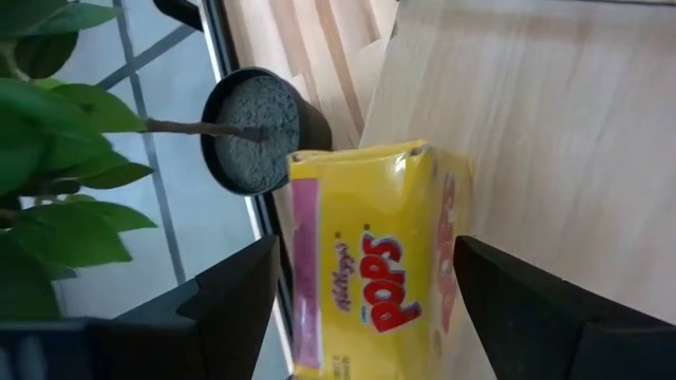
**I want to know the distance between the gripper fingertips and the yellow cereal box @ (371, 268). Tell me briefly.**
The yellow cereal box @ (371, 268) sits 2.4 centimetres from the gripper's fingertips.

